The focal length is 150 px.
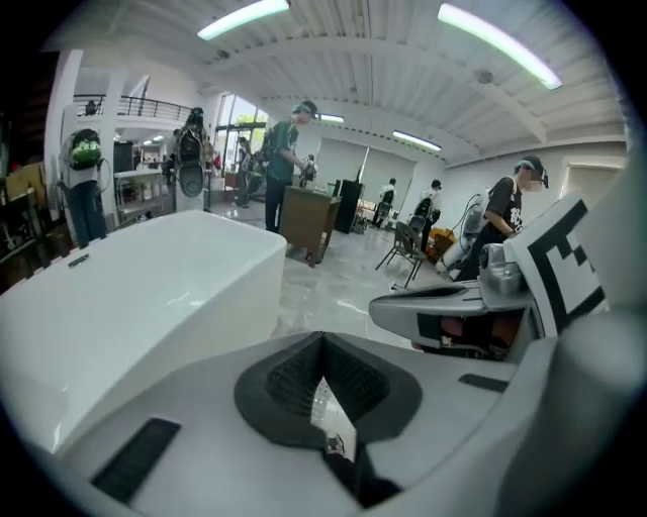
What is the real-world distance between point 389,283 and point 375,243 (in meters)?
1.452

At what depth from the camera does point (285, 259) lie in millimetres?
1674

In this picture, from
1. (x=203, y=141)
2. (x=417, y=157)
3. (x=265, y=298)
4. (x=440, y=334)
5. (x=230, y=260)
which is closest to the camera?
(x=440, y=334)

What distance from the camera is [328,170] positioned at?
4034 mm

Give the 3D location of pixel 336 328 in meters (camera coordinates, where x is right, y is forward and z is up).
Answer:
(0.096, 1.005, -0.496)

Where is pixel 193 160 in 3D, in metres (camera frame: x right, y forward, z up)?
(-1.508, 1.285, 1.150)

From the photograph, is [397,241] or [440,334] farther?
[397,241]

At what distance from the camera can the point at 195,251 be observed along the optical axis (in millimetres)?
740

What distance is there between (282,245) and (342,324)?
0.742m

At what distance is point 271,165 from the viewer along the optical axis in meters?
1.403

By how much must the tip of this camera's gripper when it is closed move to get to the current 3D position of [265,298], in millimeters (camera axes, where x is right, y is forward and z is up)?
(-257, 524, -125)

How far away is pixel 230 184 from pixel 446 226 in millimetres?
5531

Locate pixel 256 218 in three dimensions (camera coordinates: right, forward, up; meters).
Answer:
(-1.235, 2.683, 0.736)

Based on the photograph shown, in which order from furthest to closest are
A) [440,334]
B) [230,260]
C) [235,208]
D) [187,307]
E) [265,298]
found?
[235,208] > [230,260] > [265,298] > [187,307] > [440,334]

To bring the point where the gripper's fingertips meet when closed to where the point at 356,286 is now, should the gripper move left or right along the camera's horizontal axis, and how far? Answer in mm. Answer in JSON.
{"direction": "right", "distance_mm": 339}

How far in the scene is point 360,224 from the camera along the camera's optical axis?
3.350 m

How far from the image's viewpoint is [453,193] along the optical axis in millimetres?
3189

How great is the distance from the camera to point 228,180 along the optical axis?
307.1cm

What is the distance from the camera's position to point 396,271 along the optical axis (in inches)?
82.50

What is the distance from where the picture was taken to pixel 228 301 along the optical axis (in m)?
0.384

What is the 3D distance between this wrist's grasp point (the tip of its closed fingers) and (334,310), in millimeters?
1108

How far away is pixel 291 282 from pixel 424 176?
4.766m

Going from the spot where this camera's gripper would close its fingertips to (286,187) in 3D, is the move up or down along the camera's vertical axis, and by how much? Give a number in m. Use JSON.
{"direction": "up", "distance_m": 0.722}

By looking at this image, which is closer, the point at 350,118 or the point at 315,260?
the point at 315,260

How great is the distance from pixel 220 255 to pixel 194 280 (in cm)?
24.2

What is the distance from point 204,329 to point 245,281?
0.594 feet

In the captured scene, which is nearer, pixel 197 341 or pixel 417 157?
pixel 197 341
